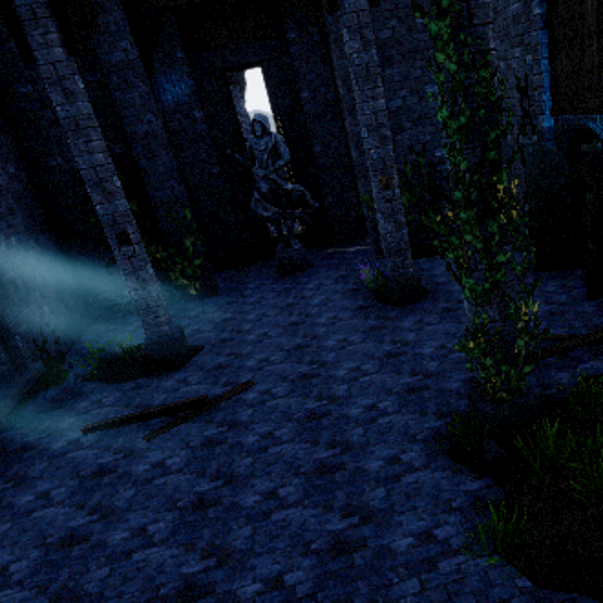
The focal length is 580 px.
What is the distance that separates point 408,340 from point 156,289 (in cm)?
499

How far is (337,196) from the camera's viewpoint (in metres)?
19.2

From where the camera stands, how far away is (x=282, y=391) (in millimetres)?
9521

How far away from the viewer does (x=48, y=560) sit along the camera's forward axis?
22.0 ft

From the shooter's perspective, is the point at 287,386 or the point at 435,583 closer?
the point at 435,583

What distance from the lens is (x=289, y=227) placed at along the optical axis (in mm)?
17501

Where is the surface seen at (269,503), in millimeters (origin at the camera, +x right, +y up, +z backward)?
(-355, -2322, -6599)

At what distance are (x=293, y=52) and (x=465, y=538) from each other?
52.4ft

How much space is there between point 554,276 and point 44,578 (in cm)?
1021

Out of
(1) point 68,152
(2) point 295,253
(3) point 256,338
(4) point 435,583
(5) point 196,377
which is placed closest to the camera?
(4) point 435,583

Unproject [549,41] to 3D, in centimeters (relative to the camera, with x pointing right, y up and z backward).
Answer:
(471, 484, -1123)

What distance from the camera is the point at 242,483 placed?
7.18m

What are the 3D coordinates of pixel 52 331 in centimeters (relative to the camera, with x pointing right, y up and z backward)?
(-530, -80, -1413)

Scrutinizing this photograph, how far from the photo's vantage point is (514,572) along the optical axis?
14.9ft

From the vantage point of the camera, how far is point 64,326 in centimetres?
1492

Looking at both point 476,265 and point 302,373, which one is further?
point 302,373

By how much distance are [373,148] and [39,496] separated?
802cm

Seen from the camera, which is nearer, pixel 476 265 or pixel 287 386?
pixel 476 265

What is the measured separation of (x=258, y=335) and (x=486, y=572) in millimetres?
8478

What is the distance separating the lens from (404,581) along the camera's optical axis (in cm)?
483

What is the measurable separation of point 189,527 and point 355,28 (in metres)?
8.76

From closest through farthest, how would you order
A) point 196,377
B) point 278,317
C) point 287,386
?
point 287,386
point 196,377
point 278,317

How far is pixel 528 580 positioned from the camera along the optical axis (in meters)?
4.42
